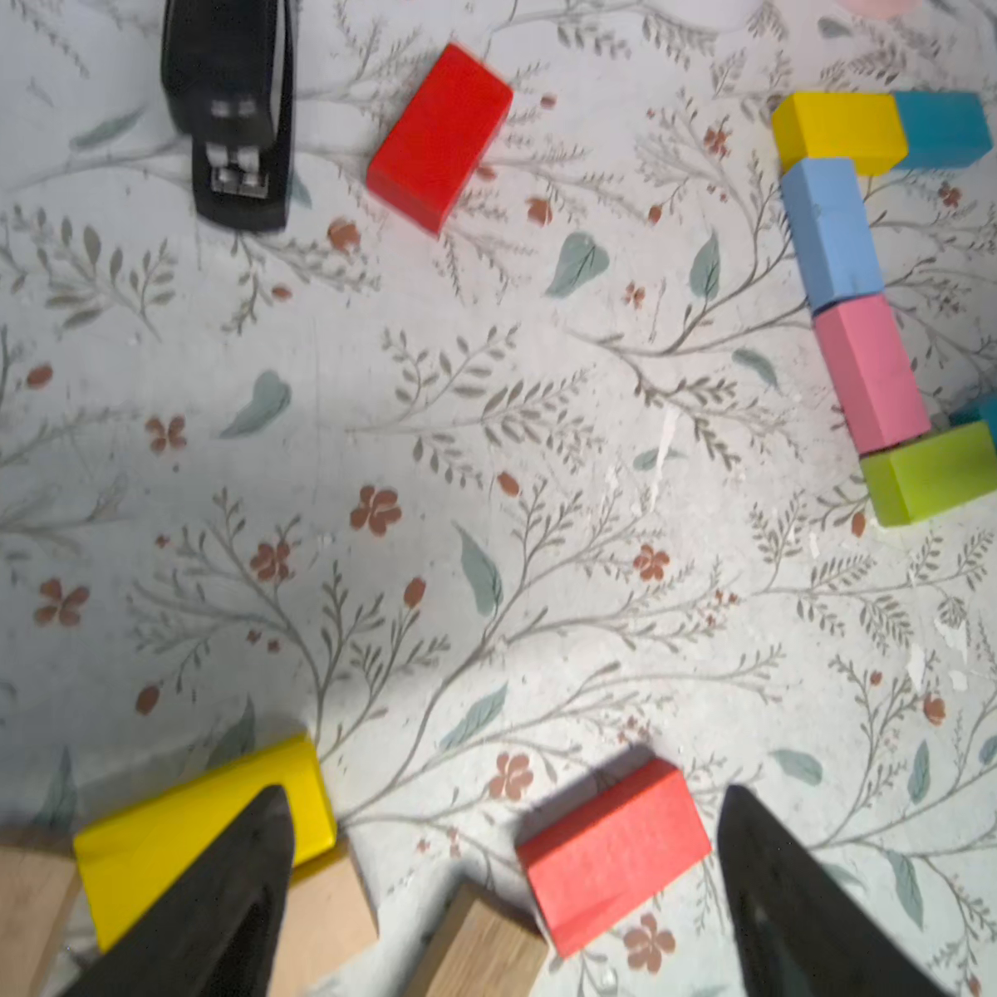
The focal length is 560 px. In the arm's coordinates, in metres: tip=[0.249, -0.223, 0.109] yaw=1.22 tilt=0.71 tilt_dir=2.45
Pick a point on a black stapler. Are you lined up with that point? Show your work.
Black stapler: pixel (229, 39)
Spot straight below the gripper: (422, 717)
Offset right in the picture ~ -0.064 m
Offset up in the picture ~ 0.176 m
Picture right, in the arm's axes = (cos(yaw), sin(yaw)) = (cos(1.22), sin(1.22)) = (0.344, 0.939)
Picture up, in the arm's axes = (-sin(yaw), cos(yaw)) = (-0.939, 0.344)
Move = offset right * picture right + offset up * picture up = -0.064 * (0.344, 0.939) + 0.176 * (-0.939, 0.344) = (-0.187, 0.000) m
Goal = tip + move = (0.249, -0.223) + (-0.187, 0.000) = (0.062, -0.223) m
Length of the move = sqrt((-0.187)**2 + 0.000**2) = 0.187 m
Lined up (within 0.02 m)? 0.187 >= 0.02, so no
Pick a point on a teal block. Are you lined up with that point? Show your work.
Teal block: pixel (944, 119)
Spot straight below the gripper: (422, 717)
Offset right in the picture ~ 0.246 m
Offset up in the picture ~ 0.255 m
Picture right, in the arm's axes = (cos(yaw), sin(yaw)) = (cos(1.22), sin(1.22)) = (0.344, 0.939)
Picture up, in the arm's axes = (-sin(yaw), cos(yaw)) = (-0.939, 0.344)
Move = offset right * picture right + offset up * picture up = 0.246 * (0.344, 0.939) + 0.255 * (-0.939, 0.344) = (-0.155, 0.319) m
Goal = tip + move = (0.249, -0.223) + (-0.155, 0.319) = (0.094, 0.096) m
Length of the move = sqrt((-0.155)**2 + 0.319**2) = 0.355 m
Lined up (within 0.02 m)? 0.355 >= 0.02, so no
